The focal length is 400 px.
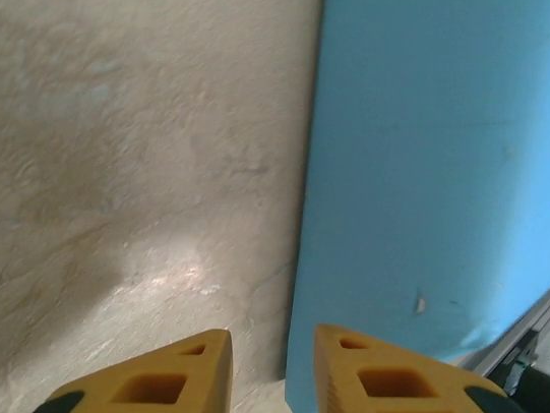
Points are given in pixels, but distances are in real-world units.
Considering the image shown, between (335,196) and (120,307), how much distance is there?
0.237 ft

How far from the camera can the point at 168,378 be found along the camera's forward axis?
0.072m

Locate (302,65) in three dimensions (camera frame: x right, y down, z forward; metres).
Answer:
(0.009, -0.047, 0.131)

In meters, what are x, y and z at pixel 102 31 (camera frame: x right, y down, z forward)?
(-0.038, -0.039, 0.086)

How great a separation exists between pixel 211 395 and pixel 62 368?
5.3 cm

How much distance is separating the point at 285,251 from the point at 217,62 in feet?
0.233

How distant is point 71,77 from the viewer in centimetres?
8.4

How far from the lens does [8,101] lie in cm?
7.7

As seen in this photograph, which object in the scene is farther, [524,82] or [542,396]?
[542,396]

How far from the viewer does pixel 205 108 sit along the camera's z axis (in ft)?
0.358

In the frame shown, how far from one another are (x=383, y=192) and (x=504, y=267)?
3.6 cm

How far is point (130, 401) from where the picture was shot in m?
0.070

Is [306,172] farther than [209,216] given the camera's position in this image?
Yes

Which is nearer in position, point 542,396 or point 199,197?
point 199,197

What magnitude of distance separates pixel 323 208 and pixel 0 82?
3.72 inches

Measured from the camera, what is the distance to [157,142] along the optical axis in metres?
0.102

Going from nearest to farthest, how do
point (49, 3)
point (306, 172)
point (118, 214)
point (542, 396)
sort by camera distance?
point (49, 3) < point (118, 214) < point (306, 172) < point (542, 396)

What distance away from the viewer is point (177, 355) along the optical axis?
3.01 inches

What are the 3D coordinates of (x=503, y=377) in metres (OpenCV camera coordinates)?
(0.248, 0.186, 0.434)

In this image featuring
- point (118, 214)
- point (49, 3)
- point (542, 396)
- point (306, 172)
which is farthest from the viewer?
point (542, 396)

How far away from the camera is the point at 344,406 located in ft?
0.201

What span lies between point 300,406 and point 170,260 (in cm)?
8.0

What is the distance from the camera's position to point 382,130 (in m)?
0.113
